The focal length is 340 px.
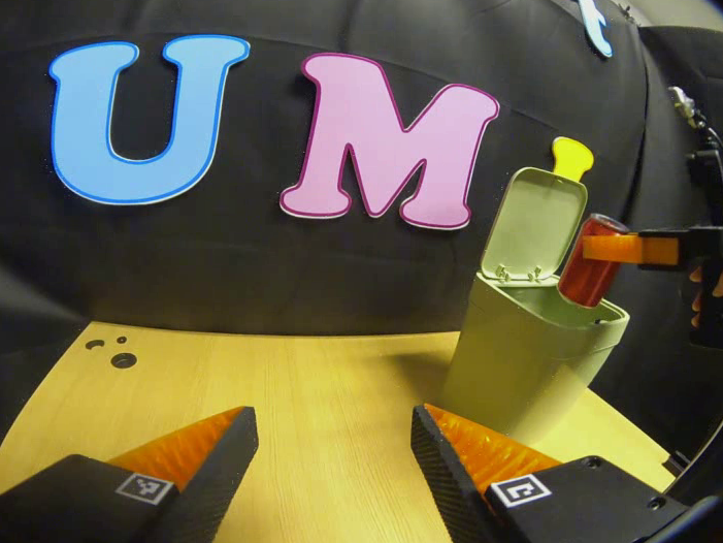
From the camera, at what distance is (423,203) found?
0.539m

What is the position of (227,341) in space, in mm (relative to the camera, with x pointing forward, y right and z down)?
(638, -278, 168)

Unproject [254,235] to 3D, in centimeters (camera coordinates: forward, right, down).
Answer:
(51.0, -17.3, -6.5)

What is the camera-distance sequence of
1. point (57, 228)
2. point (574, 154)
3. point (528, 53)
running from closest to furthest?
point (57, 228) < point (528, 53) < point (574, 154)

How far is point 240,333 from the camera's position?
25.35 inches

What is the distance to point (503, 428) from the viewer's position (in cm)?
39.2

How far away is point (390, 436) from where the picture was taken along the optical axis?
0.458m

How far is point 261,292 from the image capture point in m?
0.586

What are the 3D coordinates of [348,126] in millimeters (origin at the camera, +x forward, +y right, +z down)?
(443, -16, -242)

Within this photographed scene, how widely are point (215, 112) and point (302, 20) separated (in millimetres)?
206

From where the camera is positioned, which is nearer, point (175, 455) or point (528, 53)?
point (175, 455)

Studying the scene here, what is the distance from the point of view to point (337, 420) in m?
0.478

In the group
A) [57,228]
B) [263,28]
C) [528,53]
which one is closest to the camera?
[263,28]

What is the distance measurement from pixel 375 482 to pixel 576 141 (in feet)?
2.574

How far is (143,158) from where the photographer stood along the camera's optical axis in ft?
1.199

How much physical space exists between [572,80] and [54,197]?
3.196 ft

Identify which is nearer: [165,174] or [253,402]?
[165,174]

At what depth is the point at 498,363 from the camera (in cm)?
40.1

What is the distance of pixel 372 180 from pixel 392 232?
11.9 cm

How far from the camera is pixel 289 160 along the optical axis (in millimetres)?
452

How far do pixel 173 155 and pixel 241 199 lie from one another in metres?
0.131

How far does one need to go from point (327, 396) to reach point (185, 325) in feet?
1.080
